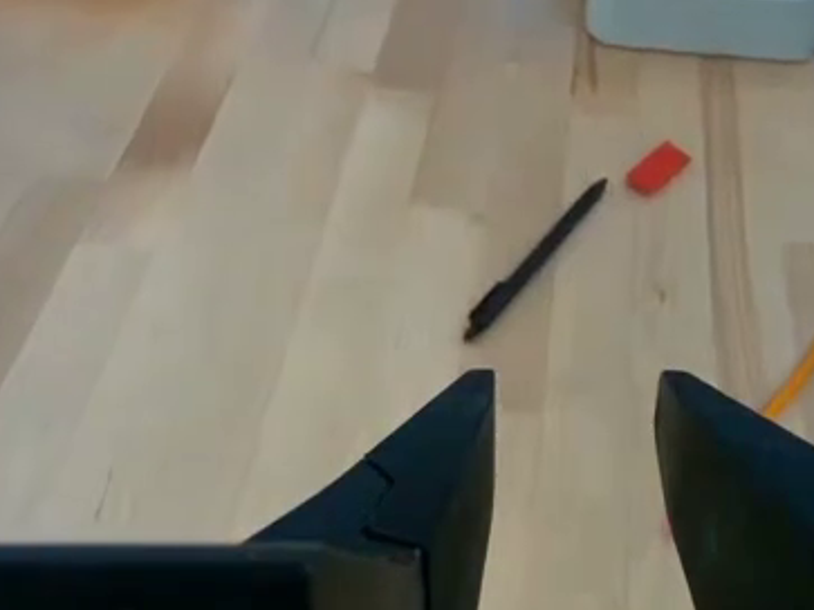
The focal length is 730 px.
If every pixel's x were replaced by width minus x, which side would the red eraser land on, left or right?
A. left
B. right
A. left
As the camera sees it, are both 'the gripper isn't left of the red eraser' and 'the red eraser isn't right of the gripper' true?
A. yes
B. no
B. no
